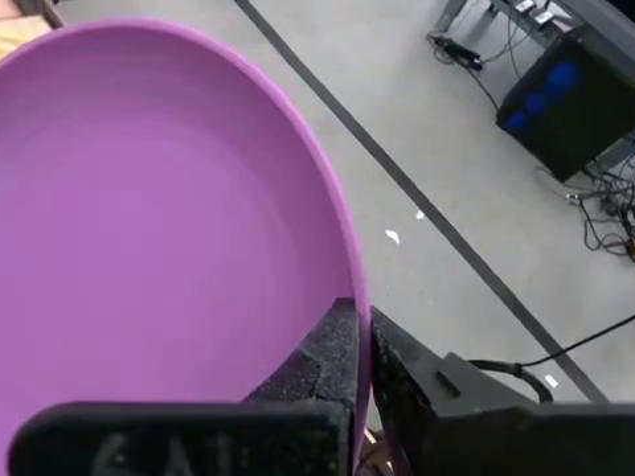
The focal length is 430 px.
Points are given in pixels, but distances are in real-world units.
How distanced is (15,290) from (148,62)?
0.096 m

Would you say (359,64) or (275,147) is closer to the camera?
(275,147)

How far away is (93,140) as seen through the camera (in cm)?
15.0

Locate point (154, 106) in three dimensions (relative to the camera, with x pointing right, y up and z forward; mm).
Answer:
(-55, 45, 144)

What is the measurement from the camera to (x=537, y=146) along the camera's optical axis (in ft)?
6.615

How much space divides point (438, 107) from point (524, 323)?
104.5 cm

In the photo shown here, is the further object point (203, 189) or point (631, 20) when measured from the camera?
point (631, 20)

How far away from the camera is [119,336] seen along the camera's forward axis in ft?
0.477

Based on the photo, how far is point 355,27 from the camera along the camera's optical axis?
6.981 feet

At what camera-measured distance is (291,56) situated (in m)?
1.851

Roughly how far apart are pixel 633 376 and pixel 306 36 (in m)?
1.899

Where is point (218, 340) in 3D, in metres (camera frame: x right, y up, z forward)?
(-0.032, -0.033, 0.137)

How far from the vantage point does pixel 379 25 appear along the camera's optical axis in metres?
2.207

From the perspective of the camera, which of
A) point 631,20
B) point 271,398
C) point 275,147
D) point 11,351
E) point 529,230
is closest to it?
point 271,398

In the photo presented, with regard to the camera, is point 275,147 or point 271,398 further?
point 275,147

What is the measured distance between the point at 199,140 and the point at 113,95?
36mm

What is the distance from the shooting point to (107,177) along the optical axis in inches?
5.90

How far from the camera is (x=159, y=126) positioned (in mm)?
145

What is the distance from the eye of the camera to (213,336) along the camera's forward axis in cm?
13.7

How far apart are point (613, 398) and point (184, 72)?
1.795 meters

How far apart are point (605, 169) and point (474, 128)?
0.630m

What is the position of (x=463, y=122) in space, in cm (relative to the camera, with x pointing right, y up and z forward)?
(68.1, 54.0, 200.9)

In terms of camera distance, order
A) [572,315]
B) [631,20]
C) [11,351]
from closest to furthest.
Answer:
[11,351] → [572,315] → [631,20]
